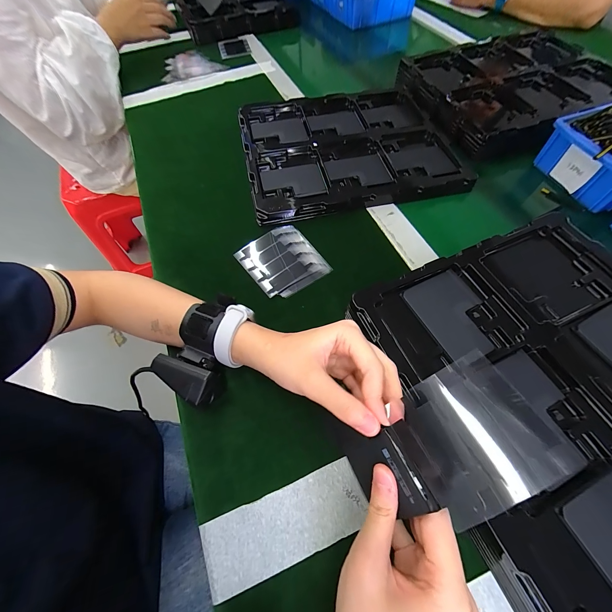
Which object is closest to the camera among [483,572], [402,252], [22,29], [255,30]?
[483,572]

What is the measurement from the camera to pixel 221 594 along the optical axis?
20.6 centimetres

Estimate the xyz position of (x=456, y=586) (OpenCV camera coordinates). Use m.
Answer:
(0.077, 0.144, 0.138)

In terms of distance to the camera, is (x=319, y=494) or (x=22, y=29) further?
(x=22, y=29)

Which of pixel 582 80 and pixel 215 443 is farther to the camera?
pixel 582 80

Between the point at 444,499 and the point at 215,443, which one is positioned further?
the point at 215,443

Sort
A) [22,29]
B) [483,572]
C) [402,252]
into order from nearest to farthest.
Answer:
1. [483,572]
2. [402,252]
3. [22,29]

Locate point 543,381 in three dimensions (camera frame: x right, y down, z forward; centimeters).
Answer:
(20.9, 6.7, 23.7)

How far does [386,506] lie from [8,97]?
925mm

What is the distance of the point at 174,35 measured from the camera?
65.2 cm

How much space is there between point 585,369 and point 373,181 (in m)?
0.328

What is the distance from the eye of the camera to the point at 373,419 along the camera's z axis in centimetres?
17.7

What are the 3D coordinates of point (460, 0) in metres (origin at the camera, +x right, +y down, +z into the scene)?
(0.433, -0.858, 0.755)

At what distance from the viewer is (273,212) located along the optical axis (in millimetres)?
373

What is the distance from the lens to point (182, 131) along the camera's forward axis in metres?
0.528

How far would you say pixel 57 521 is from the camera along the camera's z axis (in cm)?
24.4

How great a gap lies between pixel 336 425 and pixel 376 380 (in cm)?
9.4

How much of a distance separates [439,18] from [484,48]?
0.421m

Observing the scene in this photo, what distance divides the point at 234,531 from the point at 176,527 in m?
0.218

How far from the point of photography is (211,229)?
1.280 ft

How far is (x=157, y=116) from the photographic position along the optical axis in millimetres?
541

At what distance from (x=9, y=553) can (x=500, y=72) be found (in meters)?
0.982

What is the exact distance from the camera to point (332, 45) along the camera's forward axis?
2.793 ft
